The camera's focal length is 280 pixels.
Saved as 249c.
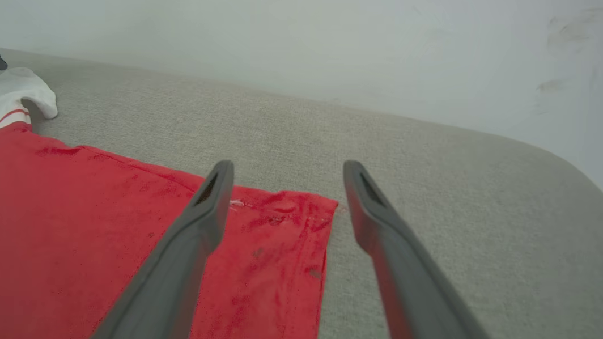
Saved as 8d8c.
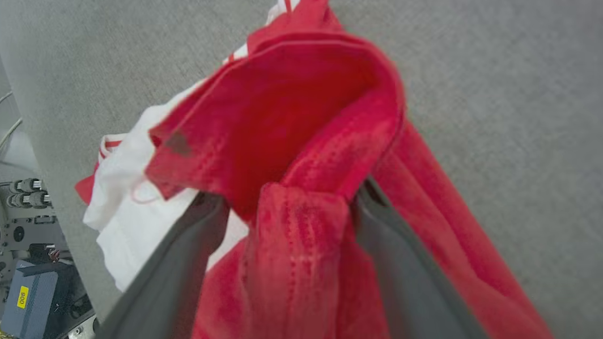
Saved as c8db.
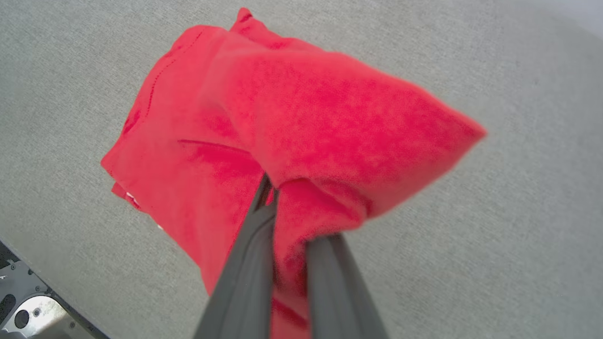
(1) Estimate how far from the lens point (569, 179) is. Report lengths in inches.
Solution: 9.8 inches
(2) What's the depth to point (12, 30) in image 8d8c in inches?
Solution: 8.7 inches
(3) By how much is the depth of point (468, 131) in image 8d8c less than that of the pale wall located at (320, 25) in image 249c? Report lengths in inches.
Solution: 13.3 inches
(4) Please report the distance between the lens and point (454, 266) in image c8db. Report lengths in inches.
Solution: 8.9 inches
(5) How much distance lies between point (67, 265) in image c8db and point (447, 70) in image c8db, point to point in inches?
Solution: 15.1 inches
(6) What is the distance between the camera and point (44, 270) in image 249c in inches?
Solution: 6.1 inches
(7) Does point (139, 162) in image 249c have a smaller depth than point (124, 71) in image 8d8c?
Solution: no
